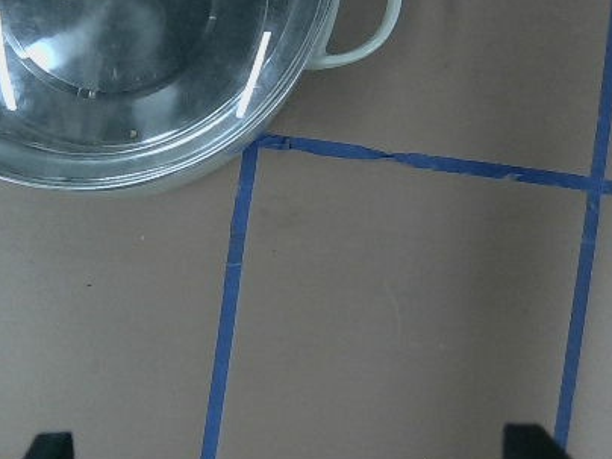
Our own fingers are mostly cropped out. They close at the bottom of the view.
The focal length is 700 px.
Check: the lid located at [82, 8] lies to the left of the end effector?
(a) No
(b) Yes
b
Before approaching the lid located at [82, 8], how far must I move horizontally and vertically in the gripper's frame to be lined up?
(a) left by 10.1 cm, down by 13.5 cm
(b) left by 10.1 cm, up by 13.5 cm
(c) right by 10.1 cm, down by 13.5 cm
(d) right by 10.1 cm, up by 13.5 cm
b
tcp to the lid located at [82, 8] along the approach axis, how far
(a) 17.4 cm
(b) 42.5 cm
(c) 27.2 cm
c
